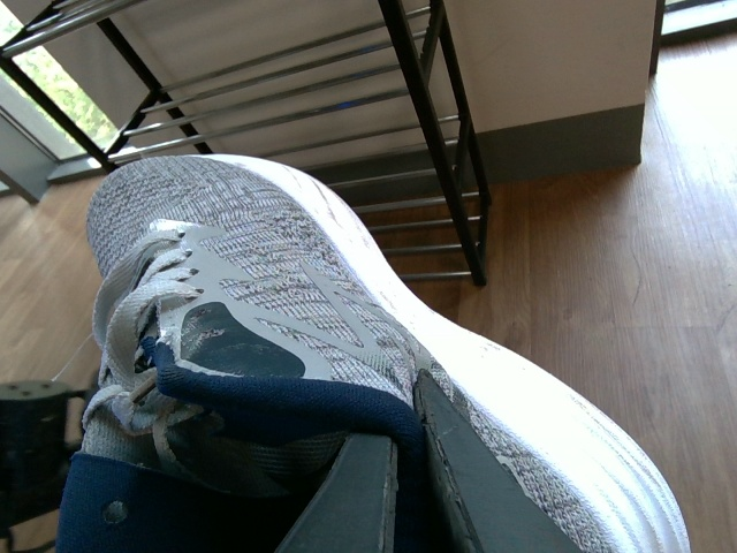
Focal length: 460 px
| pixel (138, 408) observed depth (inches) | 4 |
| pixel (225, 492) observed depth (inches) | 4 |
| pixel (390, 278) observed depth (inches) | 6 |
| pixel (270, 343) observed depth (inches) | 4 |
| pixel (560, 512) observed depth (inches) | 4 |
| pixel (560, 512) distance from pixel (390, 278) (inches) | 3 |
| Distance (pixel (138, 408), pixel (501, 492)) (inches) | 3 |
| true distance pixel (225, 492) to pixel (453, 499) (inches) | 2 |
